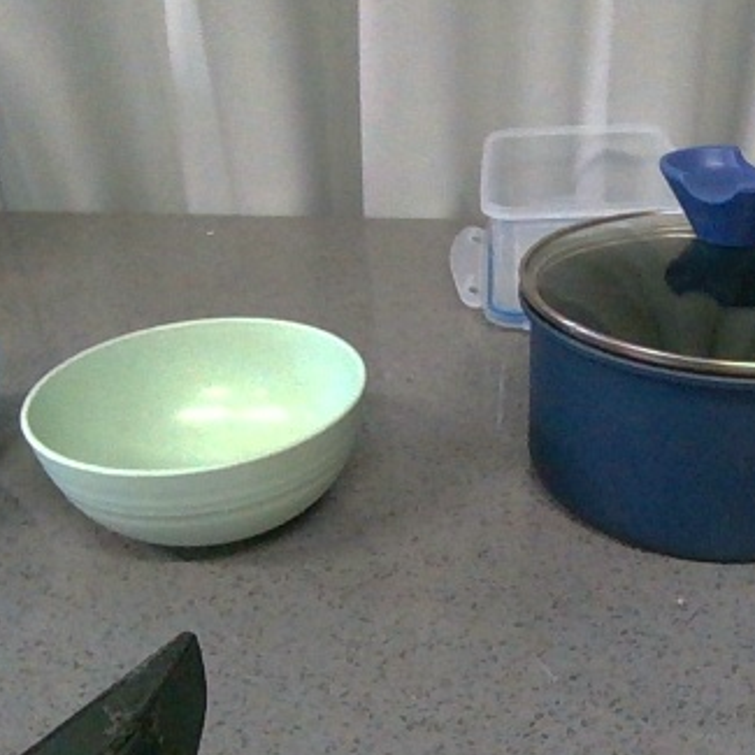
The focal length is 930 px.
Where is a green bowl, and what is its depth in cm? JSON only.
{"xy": [191, 430], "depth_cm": 43.2}
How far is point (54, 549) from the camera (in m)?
0.376
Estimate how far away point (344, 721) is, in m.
0.297
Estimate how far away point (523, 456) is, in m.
0.438
